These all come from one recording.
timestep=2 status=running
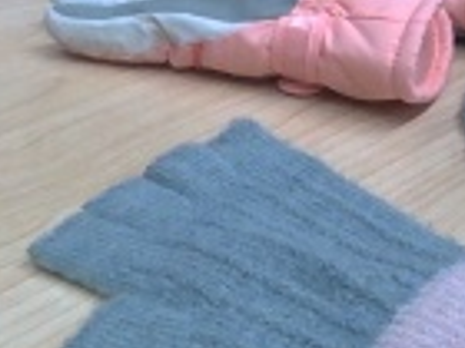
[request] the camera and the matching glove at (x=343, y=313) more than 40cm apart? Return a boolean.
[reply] False
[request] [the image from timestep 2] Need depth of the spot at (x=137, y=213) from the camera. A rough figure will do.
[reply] 22cm or so.
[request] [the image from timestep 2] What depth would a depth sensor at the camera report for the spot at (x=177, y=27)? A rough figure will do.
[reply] Approximately 32cm.
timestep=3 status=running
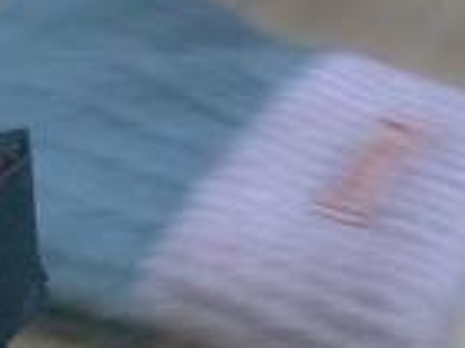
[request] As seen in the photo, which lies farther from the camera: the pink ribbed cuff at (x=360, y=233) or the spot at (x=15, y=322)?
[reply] The farther one is the pink ribbed cuff at (x=360, y=233).
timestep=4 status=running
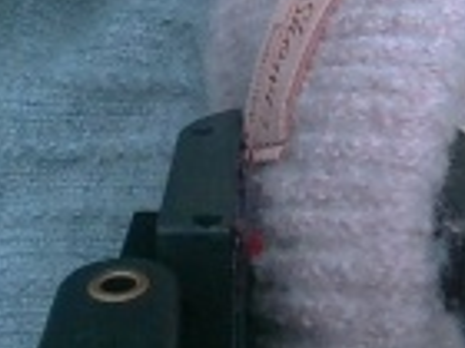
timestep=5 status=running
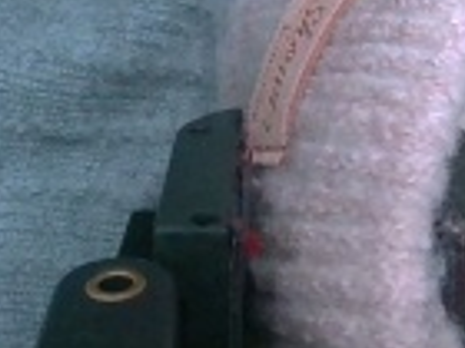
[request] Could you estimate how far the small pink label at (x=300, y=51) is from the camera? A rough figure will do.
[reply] It's about 9cm away.
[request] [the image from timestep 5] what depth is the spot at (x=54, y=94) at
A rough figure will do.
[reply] Around 12cm.
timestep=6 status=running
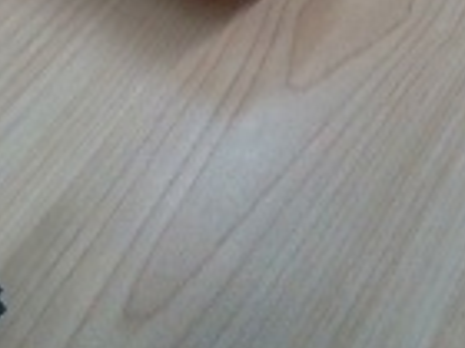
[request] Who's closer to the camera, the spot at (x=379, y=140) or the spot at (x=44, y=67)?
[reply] The spot at (x=379, y=140) is closer to the camera.
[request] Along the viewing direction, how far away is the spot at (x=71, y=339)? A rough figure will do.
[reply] Looks like 13cm.
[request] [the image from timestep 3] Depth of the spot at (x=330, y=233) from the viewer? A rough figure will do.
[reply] Approximately 14cm.
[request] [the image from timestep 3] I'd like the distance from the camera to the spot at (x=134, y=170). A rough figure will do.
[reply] It's roughly 17cm from the lens.
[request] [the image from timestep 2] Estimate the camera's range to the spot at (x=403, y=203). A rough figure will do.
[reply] The depth is 25cm.
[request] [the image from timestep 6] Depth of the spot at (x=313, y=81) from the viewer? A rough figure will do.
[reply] That's 15cm.
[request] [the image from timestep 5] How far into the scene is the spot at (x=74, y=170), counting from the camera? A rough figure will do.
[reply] It's about 12cm away.
